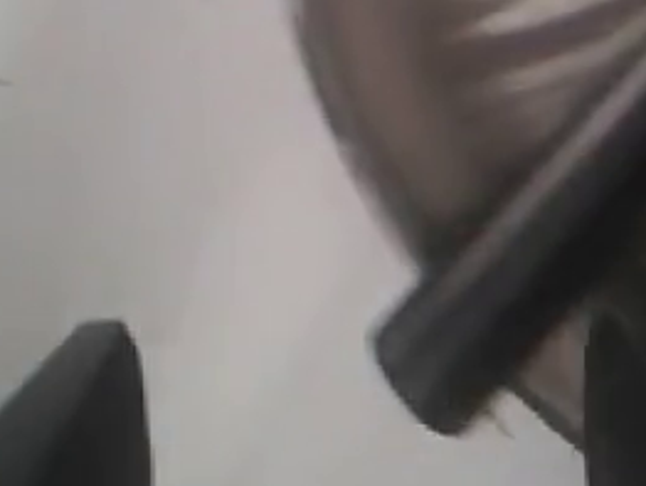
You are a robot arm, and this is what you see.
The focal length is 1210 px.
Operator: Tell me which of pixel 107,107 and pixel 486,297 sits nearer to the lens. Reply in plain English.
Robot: It's pixel 486,297.
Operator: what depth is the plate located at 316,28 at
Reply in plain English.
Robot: I'd say 0.225 m.
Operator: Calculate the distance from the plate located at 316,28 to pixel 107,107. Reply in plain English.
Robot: It's about 0.059 m.
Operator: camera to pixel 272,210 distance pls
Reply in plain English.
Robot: The camera is 0.245 m from pixel 272,210.
